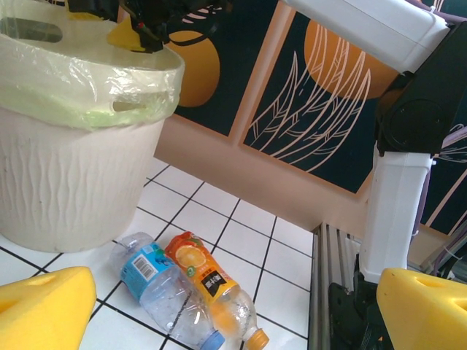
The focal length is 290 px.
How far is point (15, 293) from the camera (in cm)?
7.2
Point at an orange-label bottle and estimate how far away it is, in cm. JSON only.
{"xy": [187, 251], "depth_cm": 44.7}
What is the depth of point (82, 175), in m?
0.356
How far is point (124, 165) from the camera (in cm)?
38.7
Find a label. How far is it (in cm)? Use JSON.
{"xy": [149, 262], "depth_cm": 39.1}
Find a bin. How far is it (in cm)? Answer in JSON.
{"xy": [86, 103], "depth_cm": 29.5}
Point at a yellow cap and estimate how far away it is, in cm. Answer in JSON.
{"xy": [258, 339], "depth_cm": 37.8}
